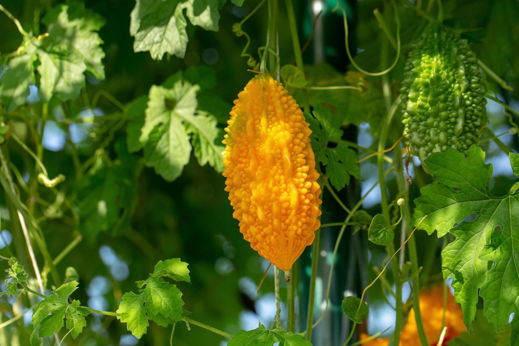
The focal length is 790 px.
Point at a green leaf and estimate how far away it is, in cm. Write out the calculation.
Pixel: (168, 128)
Edges: (162, 177), (175, 83)
Apparent size = sqrt((175 - 162)**2 + (177 - 83)**2) = 95 px
True size ~ 8.7 cm
Depth = focal length * true size / apparent size = 790 * 8.7 / 95 = 72.3 cm
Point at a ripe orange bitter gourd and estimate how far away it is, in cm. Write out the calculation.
Pixel: (272, 173)
Edges: (259, 75), (284, 269)
Apparent size = sqrt((284 - 259)**2 + (269 - 75)**2) = 196 px
True size ~ 14.0 cm
Depth = focal length * true size / apparent size = 790 * 14.0 / 196 = 56.4 cm
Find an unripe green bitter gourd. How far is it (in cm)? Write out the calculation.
Pixel: (442, 94)
Edges: (426, 169), (438, 24)
Apparent size = sqrt((438 - 426)**2 + (169 - 24)**2) = 145 px
True size ~ 11.3 cm
Depth = focal length * true size / apparent size = 790 * 11.3 / 145 = 61.6 cm
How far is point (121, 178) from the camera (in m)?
0.801
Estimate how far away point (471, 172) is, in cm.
57.7
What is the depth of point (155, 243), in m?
0.968
